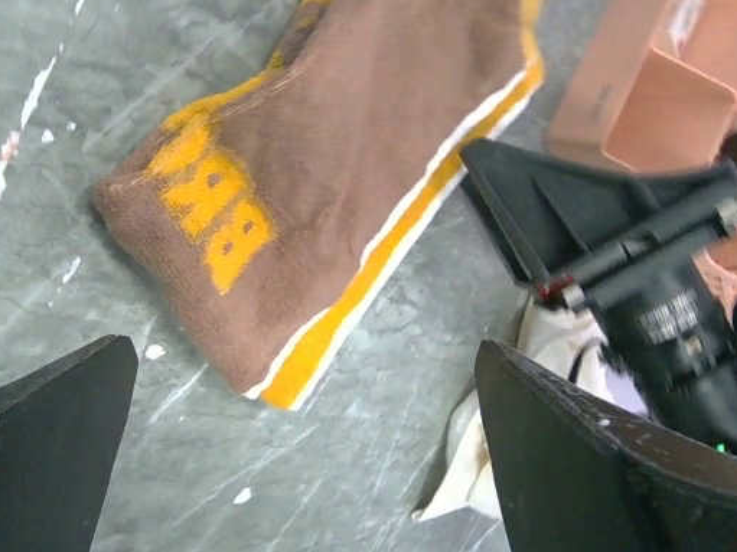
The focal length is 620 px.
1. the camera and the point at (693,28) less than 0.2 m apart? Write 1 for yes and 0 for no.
0
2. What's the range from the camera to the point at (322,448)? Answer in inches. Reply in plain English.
From the lens, the point at (322,448) is about 14.0 in away.
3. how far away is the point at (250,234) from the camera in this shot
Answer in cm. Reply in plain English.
The range from the camera to the point at (250,234) is 24.1 cm.
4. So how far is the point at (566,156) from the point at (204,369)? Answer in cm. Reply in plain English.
Between the point at (566,156) and the point at (204,369), the distance is 30.1 cm.
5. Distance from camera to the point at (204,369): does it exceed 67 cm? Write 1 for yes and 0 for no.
0
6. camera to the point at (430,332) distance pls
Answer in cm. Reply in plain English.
From the viewpoint of this photo, the point at (430,332) is 40.6 cm away.
